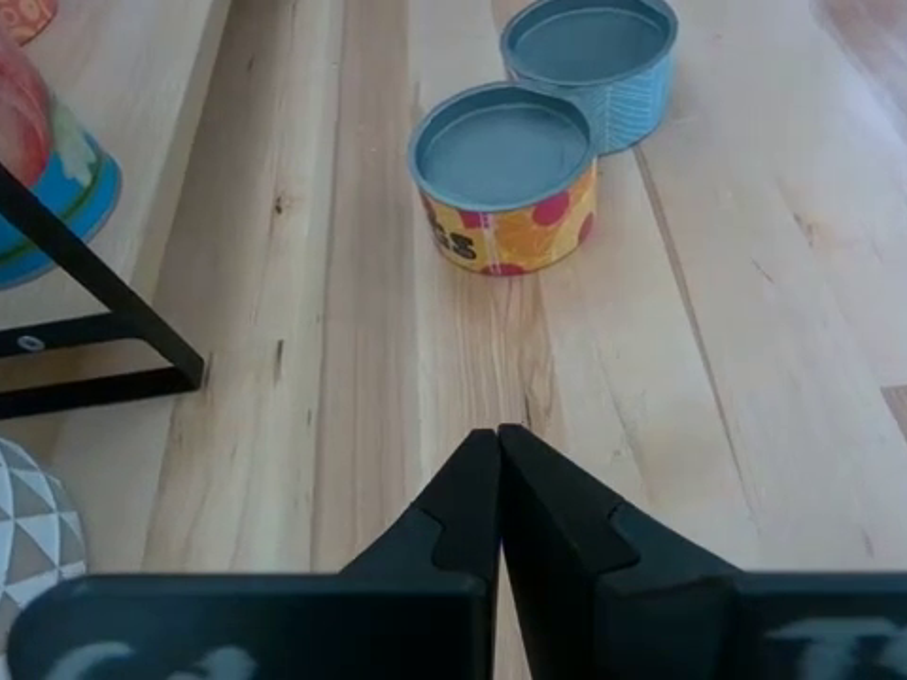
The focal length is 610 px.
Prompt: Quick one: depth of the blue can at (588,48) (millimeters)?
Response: From the lens, the blue can at (588,48) is about 235 millimeters away.

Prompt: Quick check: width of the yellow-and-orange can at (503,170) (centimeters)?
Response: The real width of the yellow-and-orange can at (503,170) is roughly 5.9 centimeters.

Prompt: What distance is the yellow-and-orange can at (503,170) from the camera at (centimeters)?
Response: The estimated depth of the yellow-and-orange can at (503,170) from the camera is 20.8 centimeters.

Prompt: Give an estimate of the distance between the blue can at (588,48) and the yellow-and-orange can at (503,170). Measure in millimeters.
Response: Measured in 3D, the distance from the blue can at (588,48) to the yellow-and-orange can at (503,170) is 72 millimeters.

